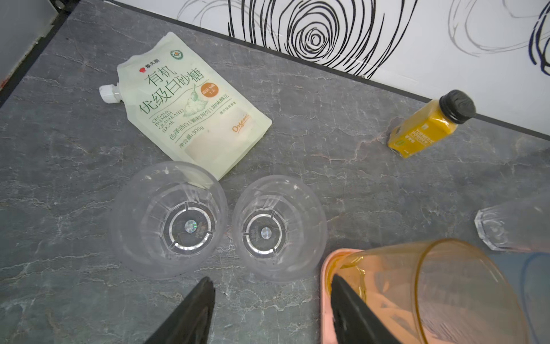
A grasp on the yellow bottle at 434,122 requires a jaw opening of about 2.0 inches.
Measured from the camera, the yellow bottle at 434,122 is 10.5 inches away.
